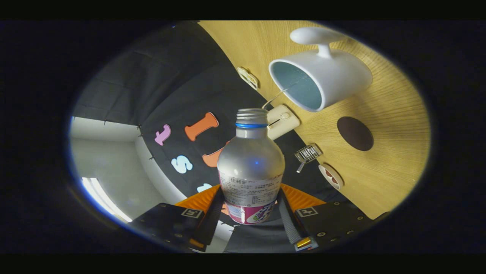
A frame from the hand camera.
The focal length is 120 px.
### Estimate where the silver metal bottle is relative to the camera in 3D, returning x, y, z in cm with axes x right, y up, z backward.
0.4, -1.6, -9.7

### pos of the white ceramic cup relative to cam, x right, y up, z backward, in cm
6.7, 6.8, -7.6

